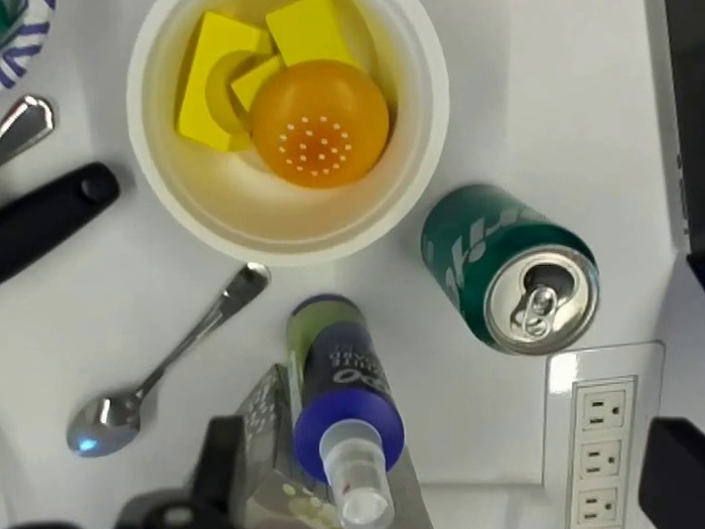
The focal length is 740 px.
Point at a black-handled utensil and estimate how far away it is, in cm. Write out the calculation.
Pixel: (0, 246)
Edges: (8, 205), (41, 257)
Size in the image = √((41 - 8)² + (257 - 205)²) = 62 px
Real size ≈ 3.2 cm
Depth = focal length × real size / size in the image = 740 × 3.2 / 62 = 38.2 cm
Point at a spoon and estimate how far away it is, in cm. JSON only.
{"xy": [103, 430], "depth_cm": 47.2}
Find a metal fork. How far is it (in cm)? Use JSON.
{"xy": [27, 125], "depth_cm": 40.1}
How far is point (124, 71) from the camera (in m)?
0.396
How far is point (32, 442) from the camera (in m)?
0.489
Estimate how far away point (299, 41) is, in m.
0.350
